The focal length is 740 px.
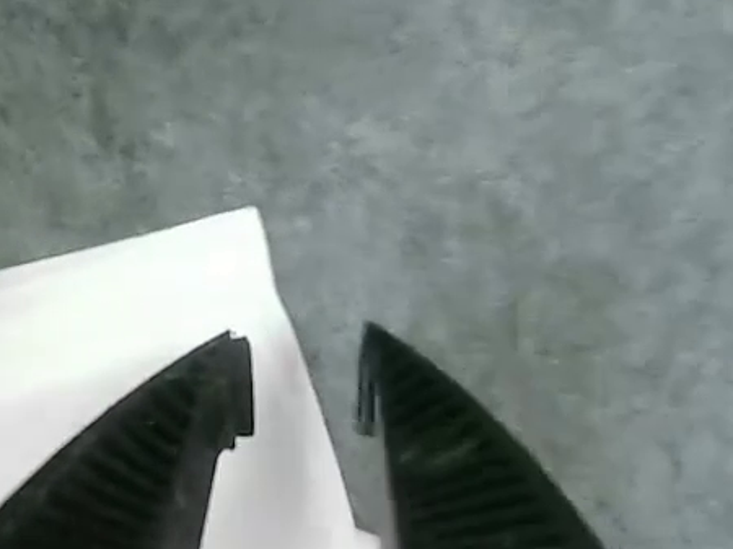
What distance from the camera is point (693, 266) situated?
0.184 m

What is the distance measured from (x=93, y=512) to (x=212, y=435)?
0.029m

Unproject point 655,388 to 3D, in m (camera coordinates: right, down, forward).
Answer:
(0.072, 0.029, 0.196)

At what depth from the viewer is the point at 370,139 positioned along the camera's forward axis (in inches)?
5.98

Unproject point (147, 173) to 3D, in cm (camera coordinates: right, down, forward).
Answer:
(-4.3, -2.0, 14.2)

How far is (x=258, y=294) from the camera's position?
157 mm

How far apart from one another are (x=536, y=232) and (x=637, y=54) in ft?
0.138

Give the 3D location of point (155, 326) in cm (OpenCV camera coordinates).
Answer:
(-4.5, 1.1, 15.4)

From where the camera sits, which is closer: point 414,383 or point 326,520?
point 414,383

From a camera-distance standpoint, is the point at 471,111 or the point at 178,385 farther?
the point at 471,111

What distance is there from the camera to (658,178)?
17.2 cm

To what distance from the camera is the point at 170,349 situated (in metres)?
0.157

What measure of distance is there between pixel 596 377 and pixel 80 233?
0.127 meters

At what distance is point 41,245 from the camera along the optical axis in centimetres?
14.2

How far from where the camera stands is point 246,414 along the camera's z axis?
0.133 metres

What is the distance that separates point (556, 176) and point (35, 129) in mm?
108

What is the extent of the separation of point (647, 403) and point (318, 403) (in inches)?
3.37

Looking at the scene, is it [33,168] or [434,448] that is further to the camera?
[33,168]

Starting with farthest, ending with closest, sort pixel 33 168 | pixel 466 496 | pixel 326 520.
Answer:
1. pixel 326 520
2. pixel 33 168
3. pixel 466 496

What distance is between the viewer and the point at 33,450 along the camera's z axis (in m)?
0.158

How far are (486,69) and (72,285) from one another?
9.5 cm

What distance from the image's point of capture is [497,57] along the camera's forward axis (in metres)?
0.153

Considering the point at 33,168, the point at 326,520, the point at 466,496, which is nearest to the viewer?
the point at 466,496
